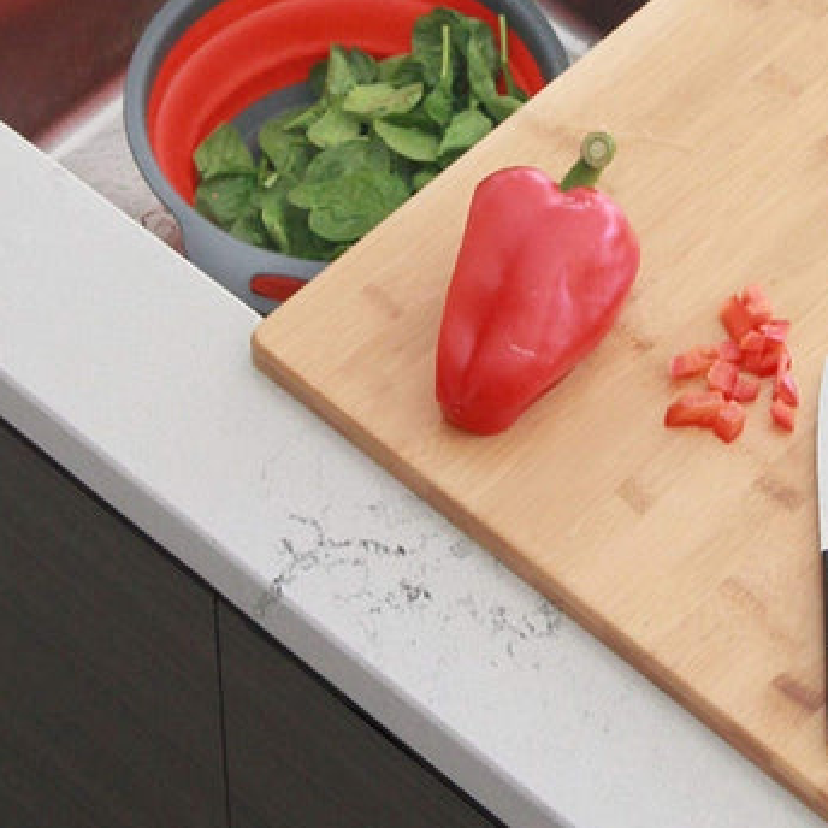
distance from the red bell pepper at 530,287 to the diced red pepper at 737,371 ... 0.1m
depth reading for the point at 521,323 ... 2.1m
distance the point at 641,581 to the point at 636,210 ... 0.2m
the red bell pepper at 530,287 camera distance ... 2.1m
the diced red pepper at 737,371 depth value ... 2.1m
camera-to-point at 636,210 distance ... 2.2m
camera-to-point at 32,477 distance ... 2.2m
